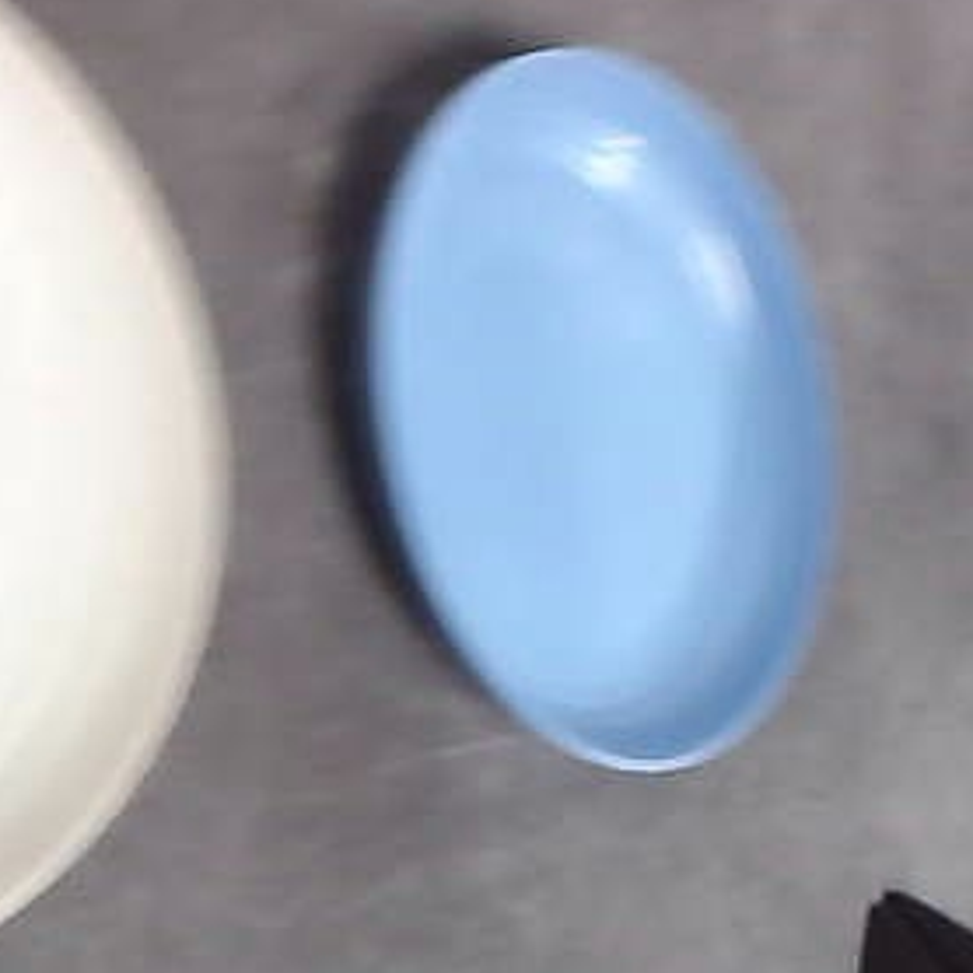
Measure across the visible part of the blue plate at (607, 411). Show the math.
Actual size ≈ 19.5 cm
Opposite edges: (593, 50), (593, 764)
Size in the image = 764 - 50 = 714 px
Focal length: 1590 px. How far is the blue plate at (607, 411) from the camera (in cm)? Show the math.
Distance = focal length * actual size / size in the image = 1590 * 19.5 / 714 = 43.4 cm
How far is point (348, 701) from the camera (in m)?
0.40
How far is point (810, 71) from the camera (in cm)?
57.0
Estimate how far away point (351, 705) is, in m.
0.40
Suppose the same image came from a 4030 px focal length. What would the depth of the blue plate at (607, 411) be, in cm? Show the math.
Distance = focal length * actual size / size in the image = 4030 * 19.5 / 714 = 110.1 cm
